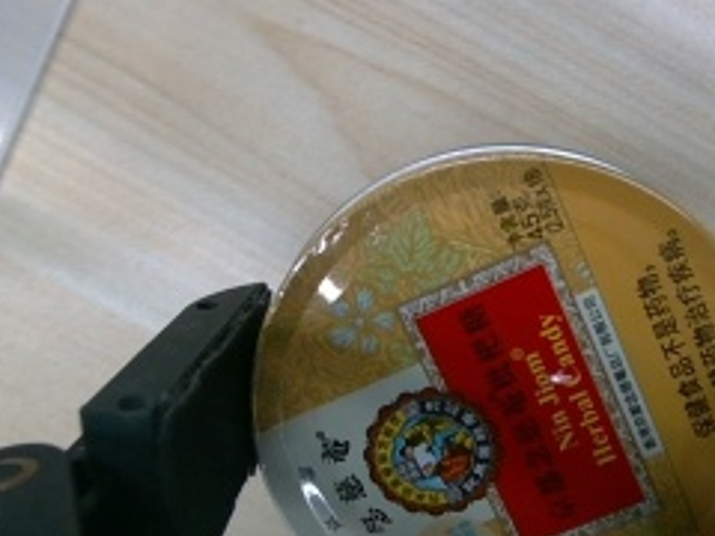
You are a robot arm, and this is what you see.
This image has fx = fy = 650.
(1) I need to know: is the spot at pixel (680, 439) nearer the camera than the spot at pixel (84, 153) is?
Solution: Yes.
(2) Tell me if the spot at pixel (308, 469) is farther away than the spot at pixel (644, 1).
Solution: No.
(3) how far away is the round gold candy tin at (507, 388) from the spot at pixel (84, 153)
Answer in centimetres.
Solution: 11.3
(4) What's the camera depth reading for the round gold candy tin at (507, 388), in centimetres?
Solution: 7.2
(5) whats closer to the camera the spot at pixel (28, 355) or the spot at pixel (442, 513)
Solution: spot at pixel (442, 513)
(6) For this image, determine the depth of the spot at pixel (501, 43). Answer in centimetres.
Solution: 13.0
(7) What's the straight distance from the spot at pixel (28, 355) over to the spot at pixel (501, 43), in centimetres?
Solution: 12.5
